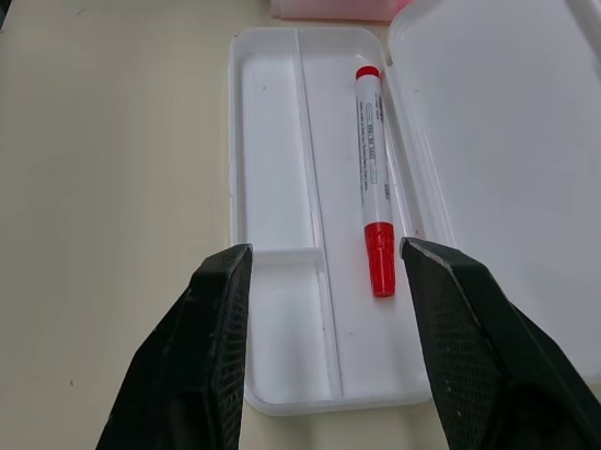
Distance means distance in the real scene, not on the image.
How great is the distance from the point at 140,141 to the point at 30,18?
0.121 meters

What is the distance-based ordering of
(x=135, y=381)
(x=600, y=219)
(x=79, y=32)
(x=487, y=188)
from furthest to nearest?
(x=79, y=32), (x=487, y=188), (x=600, y=219), (x=135, y=381)

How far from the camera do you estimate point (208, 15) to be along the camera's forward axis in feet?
0.839

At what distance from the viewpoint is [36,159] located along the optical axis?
8.37 inches

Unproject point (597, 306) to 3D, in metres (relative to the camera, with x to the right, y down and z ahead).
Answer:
(0.102, 0.028, 0.152)

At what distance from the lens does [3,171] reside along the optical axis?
20.9cm

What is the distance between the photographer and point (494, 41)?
0.654 ft

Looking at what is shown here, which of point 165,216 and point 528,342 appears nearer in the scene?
point 528,342

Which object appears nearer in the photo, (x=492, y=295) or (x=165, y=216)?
(x=492, y=295)

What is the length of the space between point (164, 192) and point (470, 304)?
16.9 centimetres

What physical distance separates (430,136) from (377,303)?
88mm

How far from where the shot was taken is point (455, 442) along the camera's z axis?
78mm

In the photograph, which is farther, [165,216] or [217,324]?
[165,216]

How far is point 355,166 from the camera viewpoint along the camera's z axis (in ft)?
0.726

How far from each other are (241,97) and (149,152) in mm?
58

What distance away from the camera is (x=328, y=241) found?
0.670 ft

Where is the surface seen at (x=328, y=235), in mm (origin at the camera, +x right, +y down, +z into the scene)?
(13, 5, 205)

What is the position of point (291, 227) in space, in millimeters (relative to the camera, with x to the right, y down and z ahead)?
(-4, 1, 205)

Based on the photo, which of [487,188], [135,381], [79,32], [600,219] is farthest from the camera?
[79,32]

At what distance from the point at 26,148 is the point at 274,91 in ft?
0.434

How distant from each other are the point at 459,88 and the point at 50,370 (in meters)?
0.222

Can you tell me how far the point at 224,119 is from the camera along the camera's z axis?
0.747 feet

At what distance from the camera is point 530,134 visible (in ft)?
0.590
